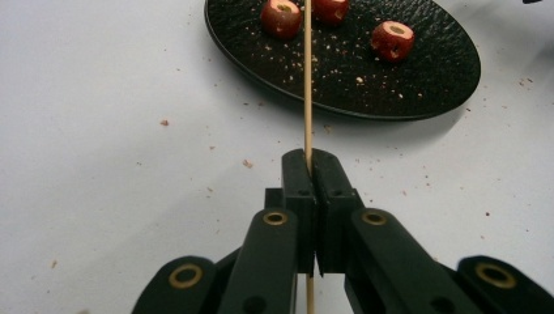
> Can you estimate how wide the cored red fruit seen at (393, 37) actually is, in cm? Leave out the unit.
2.9
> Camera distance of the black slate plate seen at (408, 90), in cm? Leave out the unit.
19.0
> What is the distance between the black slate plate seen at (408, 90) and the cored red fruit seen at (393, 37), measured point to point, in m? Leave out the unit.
0.041
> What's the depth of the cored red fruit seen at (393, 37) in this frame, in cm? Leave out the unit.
19.9
